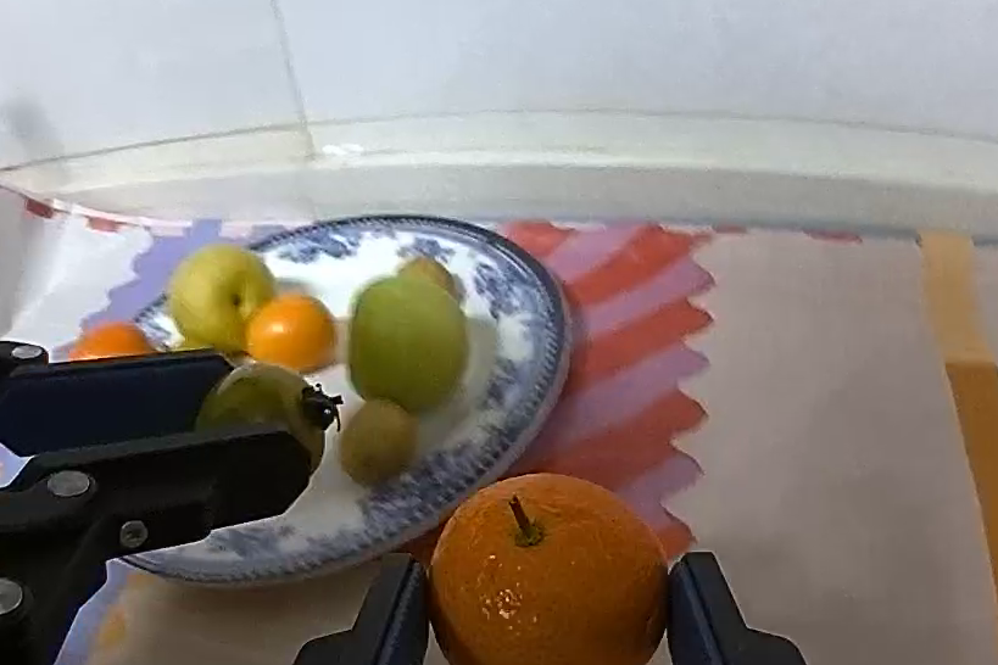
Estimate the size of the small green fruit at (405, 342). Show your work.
Physical size ≈ 4.2 cm
Opposite edges: (350, 326), (467, 361)
Apparent size = √((467 - 350)² + (361 - 326)²) = 122 px
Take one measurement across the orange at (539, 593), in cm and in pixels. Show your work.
Physical size ≈ 3.6 cm
Opposite edges: (430, 593), (665, 593)
Apparent size = 665 - 430 = 235 px
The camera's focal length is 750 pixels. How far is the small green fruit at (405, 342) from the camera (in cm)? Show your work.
Distance = focal length · physical size / apparent size = 750 · 4.2 / 122 = 25.8 cm
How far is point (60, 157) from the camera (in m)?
0.411
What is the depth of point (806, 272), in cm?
31.0
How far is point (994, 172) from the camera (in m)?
0.287
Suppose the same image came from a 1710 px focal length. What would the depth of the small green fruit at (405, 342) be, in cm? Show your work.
Distance = focal length · physical size / apparent size = 1710 · 4.2 / 122 = 58.9 cm
